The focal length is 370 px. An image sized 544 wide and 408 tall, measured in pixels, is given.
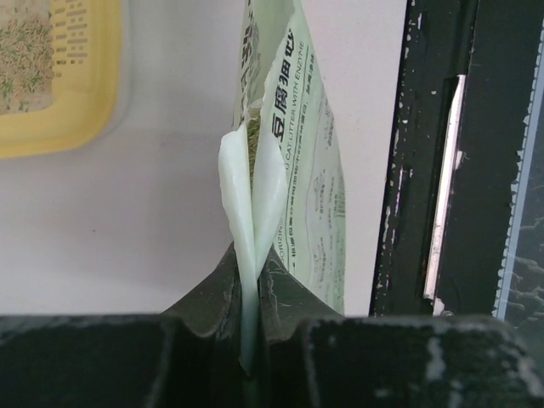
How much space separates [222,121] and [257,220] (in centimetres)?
32.5

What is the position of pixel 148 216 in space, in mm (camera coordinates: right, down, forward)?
(-153, 15, 446)

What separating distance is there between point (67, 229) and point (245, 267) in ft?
1.467

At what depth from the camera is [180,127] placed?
42.6 cm

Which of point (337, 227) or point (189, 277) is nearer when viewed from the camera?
point (337, 227)

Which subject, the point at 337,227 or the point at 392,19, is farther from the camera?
the point at 392,19

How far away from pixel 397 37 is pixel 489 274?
0.261m

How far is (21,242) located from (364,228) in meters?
0.450

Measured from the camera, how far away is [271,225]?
0.113 m

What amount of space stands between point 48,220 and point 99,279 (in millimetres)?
104

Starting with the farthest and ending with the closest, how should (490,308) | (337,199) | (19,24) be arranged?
(19,24) > (490,308) > (337,199)

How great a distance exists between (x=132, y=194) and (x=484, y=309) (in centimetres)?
41.9

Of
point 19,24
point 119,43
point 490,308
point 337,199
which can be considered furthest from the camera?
point 19,24

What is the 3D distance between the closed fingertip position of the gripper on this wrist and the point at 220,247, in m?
0.292

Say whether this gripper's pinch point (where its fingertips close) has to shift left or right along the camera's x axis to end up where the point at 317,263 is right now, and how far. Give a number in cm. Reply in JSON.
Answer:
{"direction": "right", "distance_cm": 3.5}

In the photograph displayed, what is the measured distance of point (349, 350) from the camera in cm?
3.2

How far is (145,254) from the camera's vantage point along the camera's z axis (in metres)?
0.452

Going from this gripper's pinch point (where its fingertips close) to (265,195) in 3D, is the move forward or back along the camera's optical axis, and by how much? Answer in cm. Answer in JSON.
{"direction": "back", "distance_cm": 3.5}

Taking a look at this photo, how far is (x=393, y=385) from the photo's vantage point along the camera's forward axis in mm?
30

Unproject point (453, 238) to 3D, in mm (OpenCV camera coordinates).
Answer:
(189, 36, 388)

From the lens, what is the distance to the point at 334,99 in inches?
15.55

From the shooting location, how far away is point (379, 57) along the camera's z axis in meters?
0.383

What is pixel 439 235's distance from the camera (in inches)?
15.37

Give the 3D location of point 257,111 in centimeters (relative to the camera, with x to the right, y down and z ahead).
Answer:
(-0.5, -3.3, 13.1)

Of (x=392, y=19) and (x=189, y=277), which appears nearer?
(x=392, y=19)

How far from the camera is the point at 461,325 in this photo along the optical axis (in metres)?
0.034

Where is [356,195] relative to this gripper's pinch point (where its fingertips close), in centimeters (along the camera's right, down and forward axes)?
(10.0, -2.7, 25.3)
